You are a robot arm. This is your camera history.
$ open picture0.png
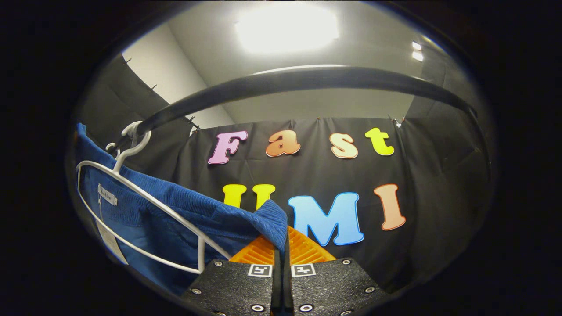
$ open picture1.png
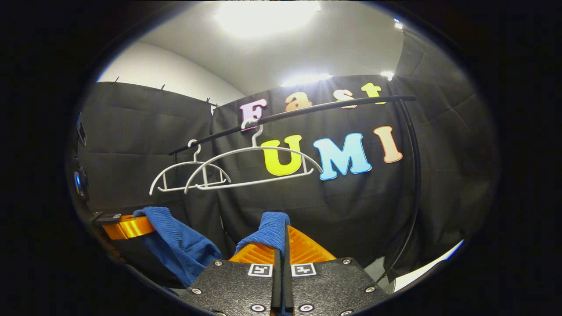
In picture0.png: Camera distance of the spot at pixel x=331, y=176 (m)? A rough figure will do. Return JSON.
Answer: {"value_m": 0.68}
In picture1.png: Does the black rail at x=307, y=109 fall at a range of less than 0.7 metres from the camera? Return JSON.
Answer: {"value": true}
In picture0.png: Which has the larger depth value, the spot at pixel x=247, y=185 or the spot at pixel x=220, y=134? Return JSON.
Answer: {"value": "spot at pixel x=220, y=134"}
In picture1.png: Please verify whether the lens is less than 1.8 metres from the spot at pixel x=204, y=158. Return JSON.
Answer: {"value": true}
